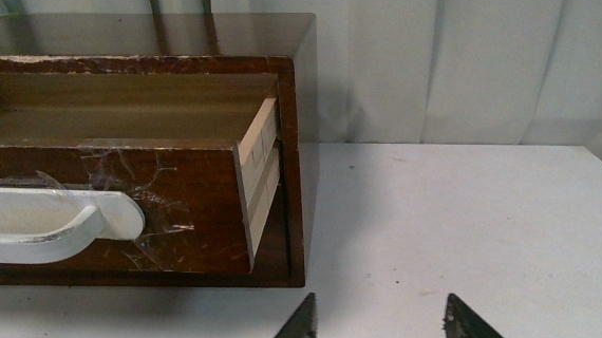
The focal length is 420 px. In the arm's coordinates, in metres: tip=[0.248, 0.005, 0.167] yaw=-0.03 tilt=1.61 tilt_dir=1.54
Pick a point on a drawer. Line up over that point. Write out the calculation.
Drawer: at (195, 182)
Where the gripper would land: below the picture
Error right in the picture: about -0.077 m
Error up in the picture: about 0.108 m
Picture right, in the arm's axes = (cos(yaw), sin(yaw)) = (cos(-0.03), sin(-0.03)) = (1.000, -0.030)
Picture up, in the arm's axes = (-sin(yaw), cos(yaw)) = (0.030, 1.000)
Move = error right * picture right + error up * picture up = -0.077 * (1.000, -0.030) + 0.108 * (0.030, 1.000) = (-0.074, 0.110) m
New position = tip + move = (0.248, 0.005) + (-0.074, 0.110) = (0.174, 0.115) m
Length of the move = sqrt((-0.074)^2 + 0.110^2) = 0.133 m
Lined up to begin with (within 0.02 m)? 0.133 >= 0.02, so no
